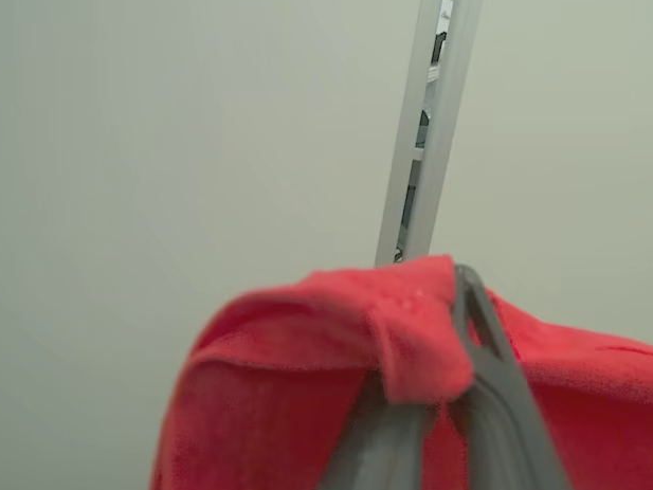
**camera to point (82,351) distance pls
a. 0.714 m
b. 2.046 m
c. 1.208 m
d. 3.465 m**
a

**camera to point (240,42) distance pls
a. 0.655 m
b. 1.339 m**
a

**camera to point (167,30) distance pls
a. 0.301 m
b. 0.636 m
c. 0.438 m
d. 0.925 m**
b

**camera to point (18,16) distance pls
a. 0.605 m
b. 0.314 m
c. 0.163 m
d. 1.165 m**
a

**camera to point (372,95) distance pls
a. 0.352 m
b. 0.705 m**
b

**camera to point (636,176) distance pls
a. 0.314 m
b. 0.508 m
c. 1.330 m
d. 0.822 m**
d

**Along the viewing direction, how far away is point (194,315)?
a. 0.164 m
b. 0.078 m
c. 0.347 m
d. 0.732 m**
d

